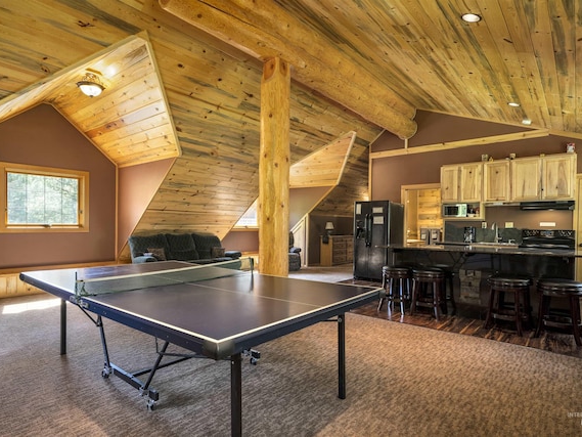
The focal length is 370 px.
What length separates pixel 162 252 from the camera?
20.9 feet

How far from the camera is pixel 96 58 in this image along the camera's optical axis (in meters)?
3.90

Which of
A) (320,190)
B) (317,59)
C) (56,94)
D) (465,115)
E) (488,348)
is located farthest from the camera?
(320,190)

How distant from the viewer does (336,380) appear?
2.78m

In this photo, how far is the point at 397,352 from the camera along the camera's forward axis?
3.36 m

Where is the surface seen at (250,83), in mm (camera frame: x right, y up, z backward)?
(-583, 1922, -5287)

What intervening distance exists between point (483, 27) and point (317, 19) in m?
1.64

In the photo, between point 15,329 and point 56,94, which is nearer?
point 15,329

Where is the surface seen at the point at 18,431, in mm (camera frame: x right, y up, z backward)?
(-1531, -1197, -2083)

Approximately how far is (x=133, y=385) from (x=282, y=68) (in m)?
3.24

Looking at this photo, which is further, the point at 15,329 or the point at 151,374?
the point at 15,329

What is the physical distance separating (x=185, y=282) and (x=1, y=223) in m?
4.66

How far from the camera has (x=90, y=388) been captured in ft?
8.59

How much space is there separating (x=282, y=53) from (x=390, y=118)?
10.1 feet

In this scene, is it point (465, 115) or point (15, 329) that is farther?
point (465, 115)

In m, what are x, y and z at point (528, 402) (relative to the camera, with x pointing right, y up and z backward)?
(1.56, -1.21, -2.44)

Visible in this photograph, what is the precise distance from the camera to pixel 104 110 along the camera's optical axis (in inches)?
218

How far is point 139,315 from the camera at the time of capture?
1764 millimetres

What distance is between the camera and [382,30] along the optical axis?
370cm

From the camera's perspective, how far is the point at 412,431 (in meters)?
2.11

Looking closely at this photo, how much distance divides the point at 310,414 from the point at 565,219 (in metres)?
5.75

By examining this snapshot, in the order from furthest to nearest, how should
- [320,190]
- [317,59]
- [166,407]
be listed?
[320,190]
[317,59]
[166,407]

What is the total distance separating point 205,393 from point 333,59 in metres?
3.87
